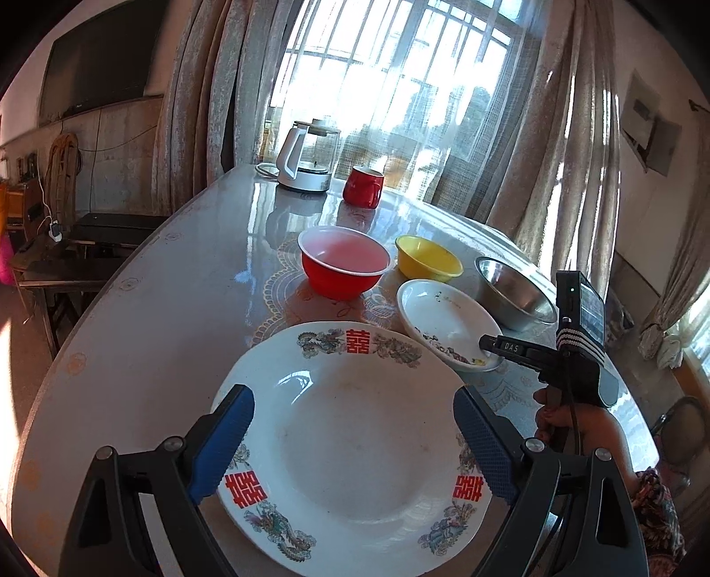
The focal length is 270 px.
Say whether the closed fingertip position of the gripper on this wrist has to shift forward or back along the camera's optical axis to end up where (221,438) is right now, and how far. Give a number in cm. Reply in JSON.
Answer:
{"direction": "back", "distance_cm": 5.5}

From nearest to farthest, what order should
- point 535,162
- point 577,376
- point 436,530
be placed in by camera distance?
point 436,530, point 577,376, point 535,162

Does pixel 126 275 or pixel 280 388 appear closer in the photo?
pixel 280 388

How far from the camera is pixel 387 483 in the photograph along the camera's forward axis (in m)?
0.15

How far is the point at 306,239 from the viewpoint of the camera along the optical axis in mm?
311

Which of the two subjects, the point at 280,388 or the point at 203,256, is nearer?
the point at 280,388

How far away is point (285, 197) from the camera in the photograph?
0.54 metres

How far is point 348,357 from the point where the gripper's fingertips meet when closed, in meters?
0.09

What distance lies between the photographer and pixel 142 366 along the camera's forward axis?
0.576 feet

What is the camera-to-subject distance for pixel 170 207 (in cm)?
95.3

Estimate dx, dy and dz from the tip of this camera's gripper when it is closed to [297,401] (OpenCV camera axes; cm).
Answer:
(-3.7, 3.1, 5.3)

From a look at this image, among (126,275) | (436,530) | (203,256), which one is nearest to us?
(436,530)

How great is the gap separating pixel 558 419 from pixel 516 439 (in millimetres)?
169

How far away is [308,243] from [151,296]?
7.62 inches

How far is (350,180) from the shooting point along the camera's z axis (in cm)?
56.8

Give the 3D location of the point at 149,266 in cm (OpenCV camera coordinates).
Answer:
(-24.9, -5.3, 26.6)

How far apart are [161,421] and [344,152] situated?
1099 mm

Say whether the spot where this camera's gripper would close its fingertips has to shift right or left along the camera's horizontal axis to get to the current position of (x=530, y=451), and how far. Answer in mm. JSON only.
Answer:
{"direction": "right", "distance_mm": 54}

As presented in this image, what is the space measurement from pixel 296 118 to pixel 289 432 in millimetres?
1084

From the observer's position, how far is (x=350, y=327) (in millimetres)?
225

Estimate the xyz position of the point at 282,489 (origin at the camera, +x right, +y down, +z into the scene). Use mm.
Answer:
(-40, 106, 130)

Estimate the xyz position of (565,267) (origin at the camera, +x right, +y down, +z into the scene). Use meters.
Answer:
(0.908, -0.174, 0.878)

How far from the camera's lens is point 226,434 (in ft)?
0.26

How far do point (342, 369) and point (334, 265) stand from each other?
179 millimetres

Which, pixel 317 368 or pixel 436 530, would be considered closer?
pixel 436 530

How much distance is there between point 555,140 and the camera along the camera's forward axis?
0.68 metres

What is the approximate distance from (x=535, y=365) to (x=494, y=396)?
90 millimetres
